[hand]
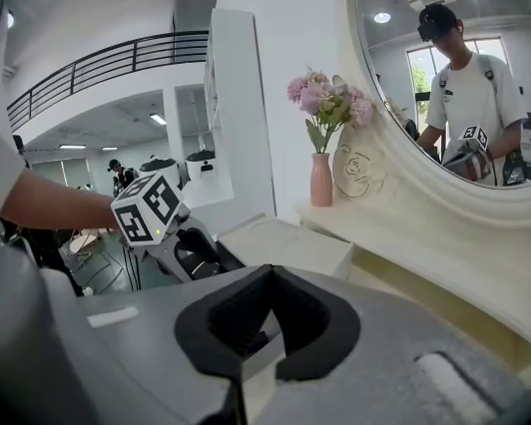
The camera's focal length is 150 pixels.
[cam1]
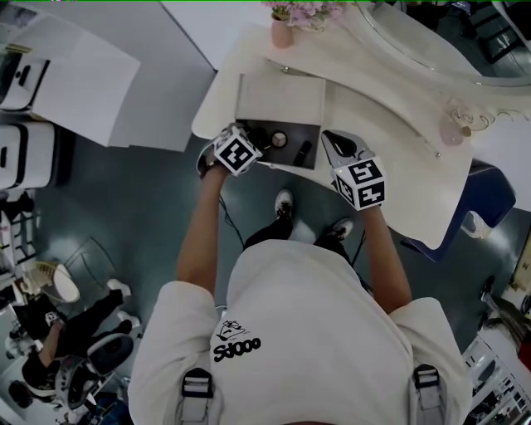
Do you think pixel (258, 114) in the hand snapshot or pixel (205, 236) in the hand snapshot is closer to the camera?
pixel (205, 236) in the hand snapshot
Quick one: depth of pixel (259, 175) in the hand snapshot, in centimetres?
85.5
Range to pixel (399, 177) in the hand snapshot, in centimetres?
22.3
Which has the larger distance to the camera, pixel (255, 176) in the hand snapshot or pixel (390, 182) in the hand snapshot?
pixel (255, 176) in the hand snapshot
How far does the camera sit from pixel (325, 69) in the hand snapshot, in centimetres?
29.2
